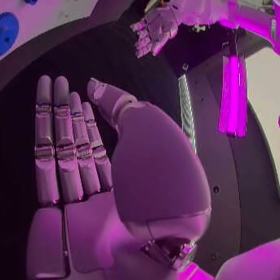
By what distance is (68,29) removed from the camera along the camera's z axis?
22.1 cm

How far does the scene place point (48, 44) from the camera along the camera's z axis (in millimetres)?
185

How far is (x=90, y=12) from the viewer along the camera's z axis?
24.2 centimetres

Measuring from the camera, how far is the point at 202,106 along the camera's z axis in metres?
1.868

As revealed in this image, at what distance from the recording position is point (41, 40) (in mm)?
147

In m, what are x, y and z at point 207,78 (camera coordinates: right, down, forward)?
(1.528, -1.024, 2.035)

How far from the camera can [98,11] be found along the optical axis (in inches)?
11.24

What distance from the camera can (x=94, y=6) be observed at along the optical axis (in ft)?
0.765

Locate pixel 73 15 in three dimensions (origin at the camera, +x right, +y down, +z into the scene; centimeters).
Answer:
(-17.1, -27.4, 18.0)

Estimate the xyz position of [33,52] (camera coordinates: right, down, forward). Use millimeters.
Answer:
(-258, -173, 149)

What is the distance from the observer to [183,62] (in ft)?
7.719

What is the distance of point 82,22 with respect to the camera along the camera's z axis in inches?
10.16
